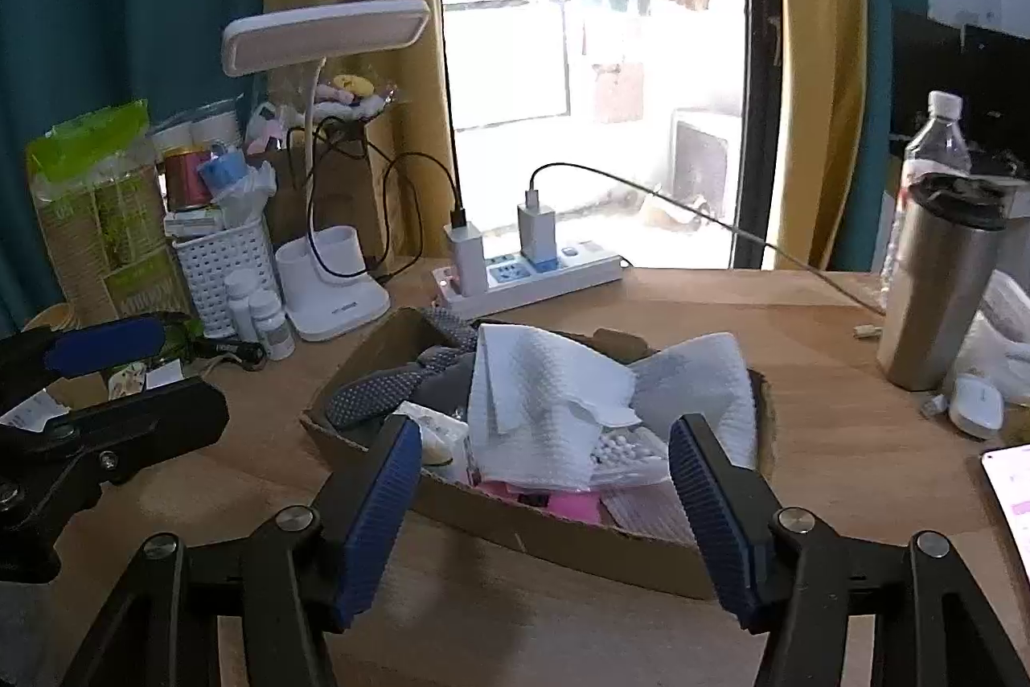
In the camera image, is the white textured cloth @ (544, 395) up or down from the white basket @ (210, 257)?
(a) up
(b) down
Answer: b
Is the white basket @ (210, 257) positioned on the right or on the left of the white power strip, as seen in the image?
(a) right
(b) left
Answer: b
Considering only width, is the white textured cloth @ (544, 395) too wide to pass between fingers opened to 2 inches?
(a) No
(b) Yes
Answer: b
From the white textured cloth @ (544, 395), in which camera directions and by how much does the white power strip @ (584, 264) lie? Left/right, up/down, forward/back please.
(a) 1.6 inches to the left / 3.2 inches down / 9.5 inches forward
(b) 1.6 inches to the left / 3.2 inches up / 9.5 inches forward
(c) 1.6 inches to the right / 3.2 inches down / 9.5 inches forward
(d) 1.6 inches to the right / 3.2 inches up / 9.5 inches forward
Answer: d
